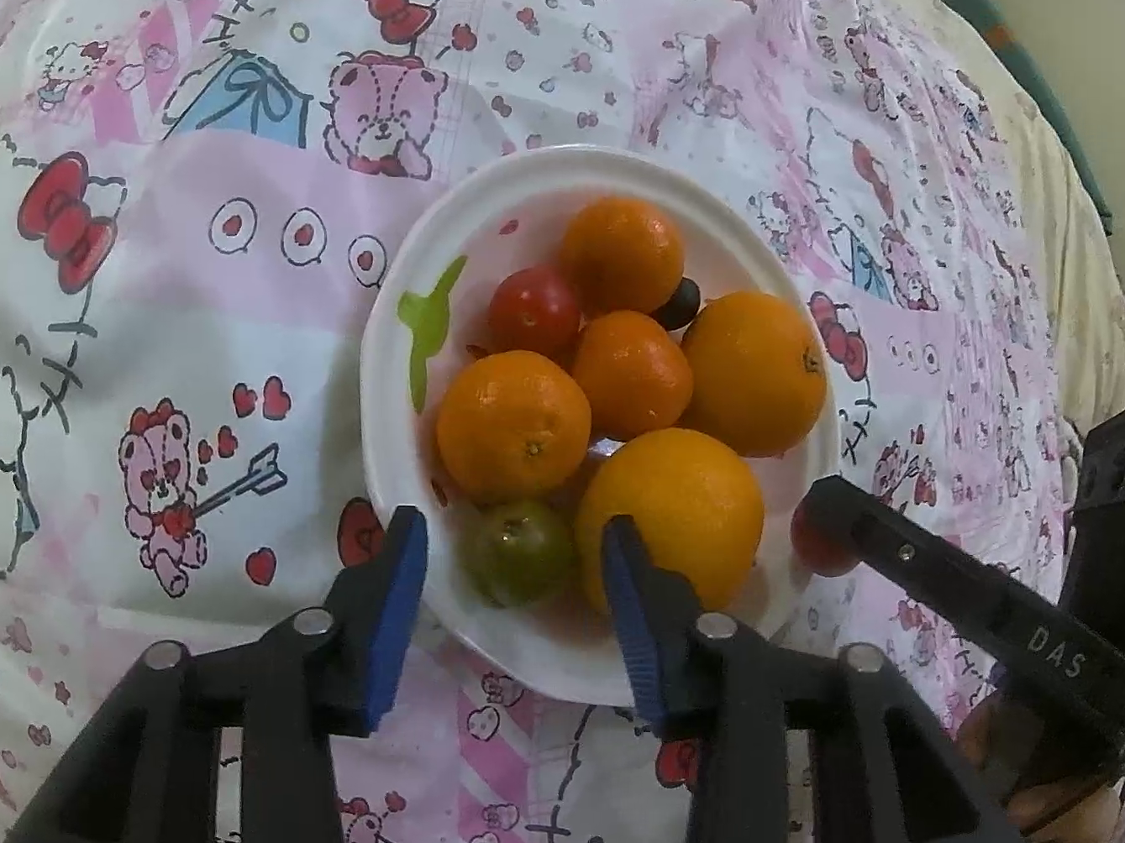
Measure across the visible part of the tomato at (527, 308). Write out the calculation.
Physical size ≈ 2.8 cm
Opposite edges: (490, 304), (580, 314)
Size in the image = √((580 - 490)² + (314 - 304)²) = 91 px
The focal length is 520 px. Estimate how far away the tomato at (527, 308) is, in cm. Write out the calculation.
Depth = focal length × physical size / size in the image = 520 × 2.8 / 91 = 16.0 cm
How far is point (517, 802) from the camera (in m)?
0.14
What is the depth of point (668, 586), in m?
0.09
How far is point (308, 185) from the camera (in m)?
0.14
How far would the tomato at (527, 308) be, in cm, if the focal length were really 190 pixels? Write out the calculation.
Depth = focal length × physical size / size in the image = 190 × 2.8 / 91 = 5.8 cm
